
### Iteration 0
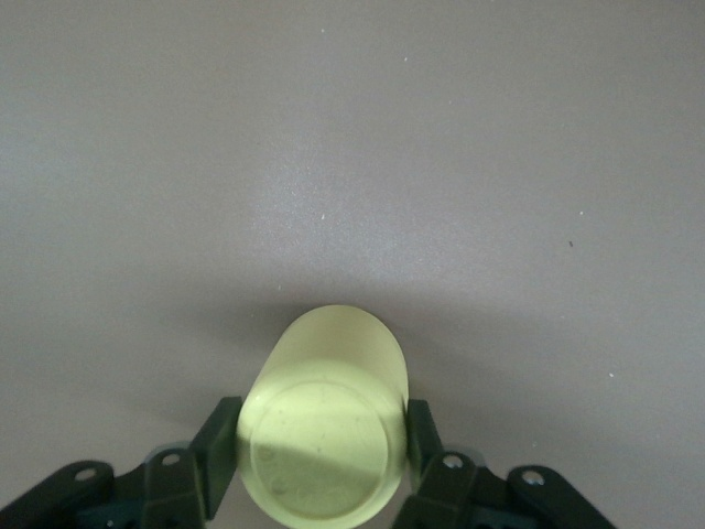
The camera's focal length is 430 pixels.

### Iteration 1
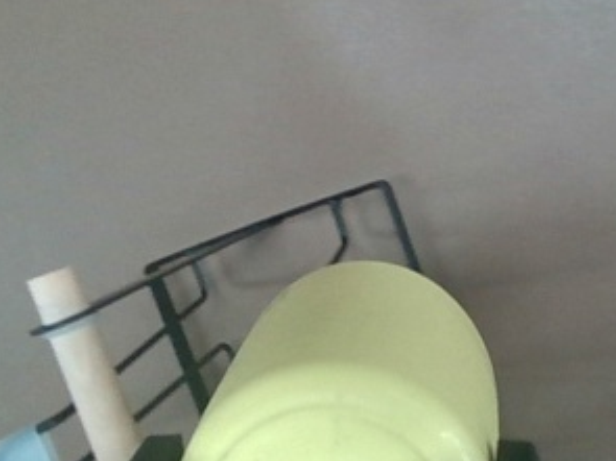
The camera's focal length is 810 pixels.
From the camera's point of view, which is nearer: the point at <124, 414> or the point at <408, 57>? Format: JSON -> {"value": "point at <124, 414>"}
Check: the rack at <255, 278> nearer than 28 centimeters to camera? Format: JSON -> {"value": false}
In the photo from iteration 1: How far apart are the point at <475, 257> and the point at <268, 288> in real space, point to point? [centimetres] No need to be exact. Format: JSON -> {"value_cm": 10}
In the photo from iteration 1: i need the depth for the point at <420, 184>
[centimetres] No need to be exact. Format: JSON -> {"value_cm": 37}
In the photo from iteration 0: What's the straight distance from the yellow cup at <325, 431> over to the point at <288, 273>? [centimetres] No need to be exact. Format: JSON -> {"value_cm": 10}
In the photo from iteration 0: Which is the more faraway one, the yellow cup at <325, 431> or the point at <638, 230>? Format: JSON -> {"value": "point at <638, 230>"}
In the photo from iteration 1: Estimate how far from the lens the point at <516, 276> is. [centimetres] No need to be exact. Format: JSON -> {"value_cm": 37}
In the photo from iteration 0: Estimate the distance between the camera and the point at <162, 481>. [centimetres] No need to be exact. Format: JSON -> {"value_cm": 11}
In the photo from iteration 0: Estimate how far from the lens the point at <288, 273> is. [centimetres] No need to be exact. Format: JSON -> {"value_cm": 22}
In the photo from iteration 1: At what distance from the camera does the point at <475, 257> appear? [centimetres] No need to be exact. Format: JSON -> {"value_cm": 37}
